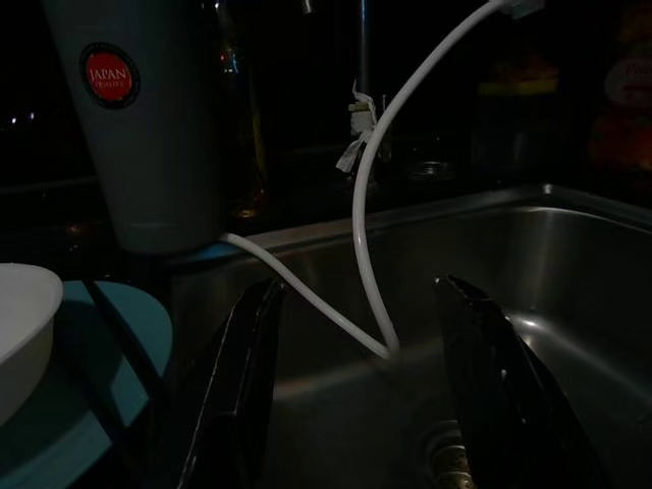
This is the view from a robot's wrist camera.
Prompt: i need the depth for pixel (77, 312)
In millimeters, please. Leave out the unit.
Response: 276

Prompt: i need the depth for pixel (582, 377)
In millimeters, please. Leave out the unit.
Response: 515

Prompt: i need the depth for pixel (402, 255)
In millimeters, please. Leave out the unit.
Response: 514

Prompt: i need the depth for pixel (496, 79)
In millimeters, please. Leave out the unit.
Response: 567

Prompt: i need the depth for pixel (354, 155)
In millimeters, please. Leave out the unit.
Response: 510

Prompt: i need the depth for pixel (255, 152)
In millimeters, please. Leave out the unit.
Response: 456

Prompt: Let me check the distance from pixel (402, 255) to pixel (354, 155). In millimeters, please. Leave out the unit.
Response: 137

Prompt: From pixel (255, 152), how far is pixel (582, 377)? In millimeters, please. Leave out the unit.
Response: 487

